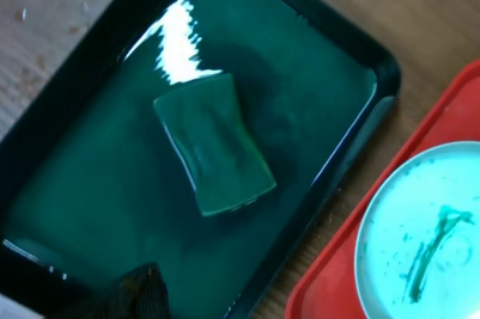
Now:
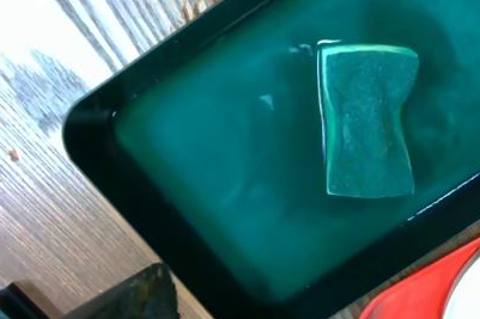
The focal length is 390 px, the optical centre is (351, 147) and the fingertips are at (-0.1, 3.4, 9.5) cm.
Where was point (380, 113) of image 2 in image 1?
[217, 132]
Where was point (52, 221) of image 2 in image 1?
out of view
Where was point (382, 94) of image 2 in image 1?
[213, 117]
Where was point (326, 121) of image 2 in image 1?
[183, 157]
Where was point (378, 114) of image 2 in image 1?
[216, 133]
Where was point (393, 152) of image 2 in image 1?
[244, 160]
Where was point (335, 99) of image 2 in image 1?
[178, 135]
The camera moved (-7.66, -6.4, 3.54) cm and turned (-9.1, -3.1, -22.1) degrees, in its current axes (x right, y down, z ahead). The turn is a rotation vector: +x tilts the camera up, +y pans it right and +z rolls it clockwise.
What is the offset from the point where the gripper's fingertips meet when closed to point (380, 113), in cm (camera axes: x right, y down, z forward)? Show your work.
Same point in image 1: (217, 132)
Lens distortion: small
With the camera's turn undone = (217, 132) rotated by (9.1, 3.1, 22.1) degrees = (264, 25)
Disparity in x = 264 - 380 = -116 px
Pixels from centre = 264 - 351 = -87 px
Depth = (focal length × move right - pixels from centre × move ahead) / disparity = (390 × (-7.66) - (-87) × 3.54) / (-116) = (-2987.4 - (-307.98)) / (-116) = -2679.42 / (-116) = 23.1 cm
Right of the camera = (x - centre x) × depth / focal length = (380 - 351) × 23.1 / 390 = 1.7 cm
Down from the camera = (y - centre y) × depth / focal length = (113 - 147) × 23.1 / 390 = -2.0 cm
Offset = (right, down, depth) - fingertips = (1.7, -2.0, 23.1) - (-0.1, 3.4, 9.5) = (1.8, -5.4, 13.6) cm
Between the fingers? no
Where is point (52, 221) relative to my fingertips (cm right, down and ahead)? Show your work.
Same point in image 1: out of view, so can't triangulate
Depth ≈ 25.2 cm
Right of the camera ≈ -19.7 cm
Down from the camera ≈ 4.9 cm
Offset = (right, down, depth) - fingertips = (-19.7, 4.9, 25.2) - (-0.1, 3.4, 9.5) = (-19.6, 1.5, 15.7) cm
Between the fingers? no
